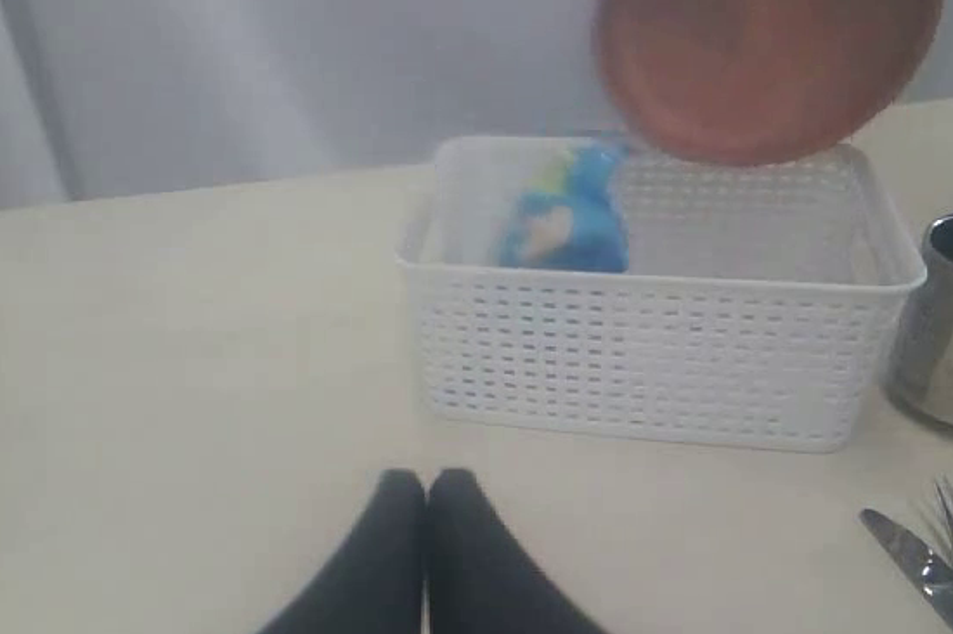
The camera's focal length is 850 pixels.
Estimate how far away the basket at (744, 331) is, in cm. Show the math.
True size ~ 19.2 cm
Edges: (407, 286), (904, 301)
Size in the image = sqrt((904 - 407)**2 + (301 - 286)**2) = 497 px
Distance from the camera = focal length * true size / size in the image = 850 * 19.2 / 497 = 32.8 cm
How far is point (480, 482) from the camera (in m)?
0.377
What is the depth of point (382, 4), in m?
0.743
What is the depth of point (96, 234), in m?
0.606
